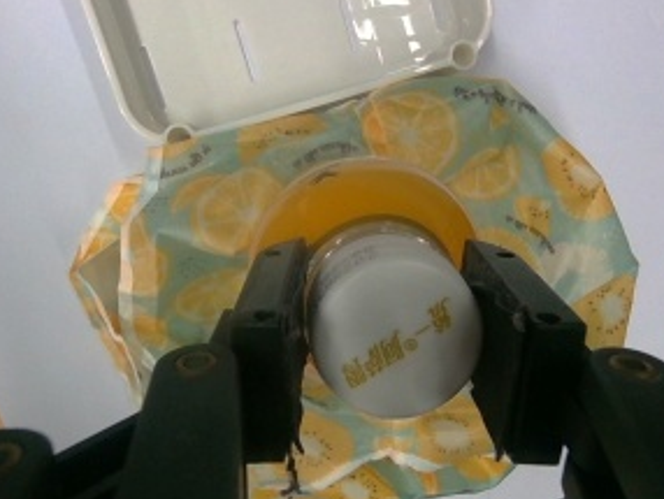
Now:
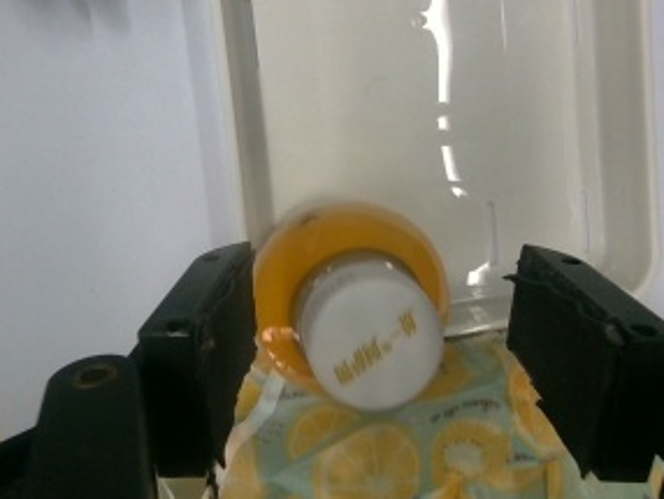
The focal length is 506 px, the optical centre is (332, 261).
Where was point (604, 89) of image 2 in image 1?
out of view
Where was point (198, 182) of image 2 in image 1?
[61, 18]
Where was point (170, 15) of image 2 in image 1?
out of view
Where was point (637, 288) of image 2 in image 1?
[477, 39]
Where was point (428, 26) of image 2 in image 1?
out of view
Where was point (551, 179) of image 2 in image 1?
out of view
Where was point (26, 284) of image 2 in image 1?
out of view
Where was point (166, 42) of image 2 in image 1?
out of view
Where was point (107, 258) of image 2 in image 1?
out of view
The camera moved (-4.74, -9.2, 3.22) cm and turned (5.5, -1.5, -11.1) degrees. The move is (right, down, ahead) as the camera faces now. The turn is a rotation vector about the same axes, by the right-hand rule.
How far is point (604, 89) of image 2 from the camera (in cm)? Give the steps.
In image 1: out of view, so can't triangulate
Depth by eye ~ 26.8 cm
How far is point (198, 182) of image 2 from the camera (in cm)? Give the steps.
In image 1: (61, 18)
Lens distortion: small
Corrected for the turn = (61, 18) rotated by (-5.5, 1.5, 11.1) degrees = (133, 35)
Shift in y = 35 - 182 = -147 px
Pixels from centre = 35 - 261 = -226 px
Depth = (focal length * move down - pixels from centre * move ahead) / shift = (506 * (-9.2) - (-226) * 3.22) / (-147) = (-4655.2 - (-727.72)) / (-147) = -3927.48 / (-147) = 26.7 cm
